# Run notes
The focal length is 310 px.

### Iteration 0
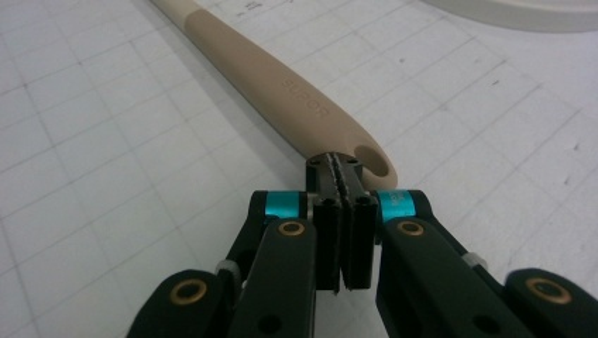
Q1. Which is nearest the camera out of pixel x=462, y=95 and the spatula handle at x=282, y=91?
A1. the spatula handle at x=282, y=91

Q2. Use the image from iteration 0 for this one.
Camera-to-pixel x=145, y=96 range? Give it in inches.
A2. 5.2 inches

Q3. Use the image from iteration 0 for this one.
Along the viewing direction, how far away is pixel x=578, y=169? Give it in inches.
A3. 4.8 inches


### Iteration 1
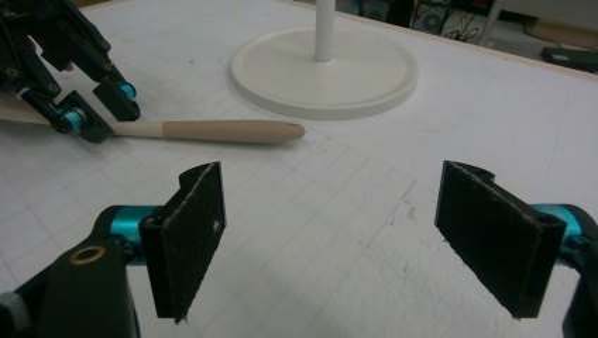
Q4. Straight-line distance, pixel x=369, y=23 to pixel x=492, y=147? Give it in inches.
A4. 12.2 inches

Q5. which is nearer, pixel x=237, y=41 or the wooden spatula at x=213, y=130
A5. the wooden spatula at x=213, y=130

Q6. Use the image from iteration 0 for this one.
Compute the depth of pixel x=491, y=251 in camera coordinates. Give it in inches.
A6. 4.1 inches

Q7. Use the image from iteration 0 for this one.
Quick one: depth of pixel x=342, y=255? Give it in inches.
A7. 2.9 inches


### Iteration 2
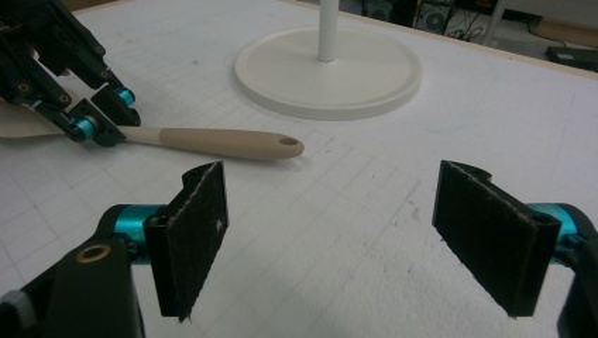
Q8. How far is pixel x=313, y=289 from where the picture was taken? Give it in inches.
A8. 6.5 inches

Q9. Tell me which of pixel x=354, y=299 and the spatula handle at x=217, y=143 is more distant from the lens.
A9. the spatula handle at x=217, y=143

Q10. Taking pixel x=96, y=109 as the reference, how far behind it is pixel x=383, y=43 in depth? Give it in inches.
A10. 5.4 inches

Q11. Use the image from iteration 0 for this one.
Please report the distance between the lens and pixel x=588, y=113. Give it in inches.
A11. 5.3 inches

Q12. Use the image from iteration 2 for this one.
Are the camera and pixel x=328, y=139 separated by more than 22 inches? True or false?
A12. false

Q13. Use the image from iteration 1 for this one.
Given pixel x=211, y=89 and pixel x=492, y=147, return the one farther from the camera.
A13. pixel x=211, y=89

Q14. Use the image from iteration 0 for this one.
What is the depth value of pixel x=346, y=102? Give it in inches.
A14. 5.3 inches

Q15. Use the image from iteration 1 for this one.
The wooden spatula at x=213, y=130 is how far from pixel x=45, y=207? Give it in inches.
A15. 4.9 inches

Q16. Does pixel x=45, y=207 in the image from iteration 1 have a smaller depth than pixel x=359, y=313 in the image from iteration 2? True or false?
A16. false

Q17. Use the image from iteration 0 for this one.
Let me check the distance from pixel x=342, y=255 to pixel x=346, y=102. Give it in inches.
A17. 3.1 inches

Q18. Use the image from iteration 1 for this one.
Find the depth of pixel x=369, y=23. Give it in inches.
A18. 18.6 inches

